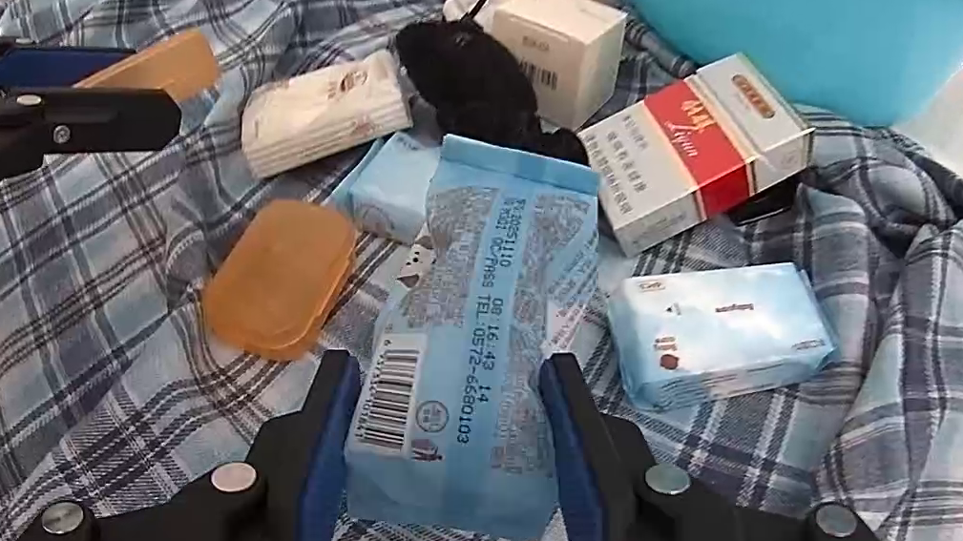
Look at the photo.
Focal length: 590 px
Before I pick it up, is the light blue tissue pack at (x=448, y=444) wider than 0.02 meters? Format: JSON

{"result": true}

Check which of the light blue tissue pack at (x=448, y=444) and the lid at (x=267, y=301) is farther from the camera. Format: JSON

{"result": "lid"}

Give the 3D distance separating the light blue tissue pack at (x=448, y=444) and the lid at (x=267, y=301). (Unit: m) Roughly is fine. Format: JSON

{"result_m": 0.11}

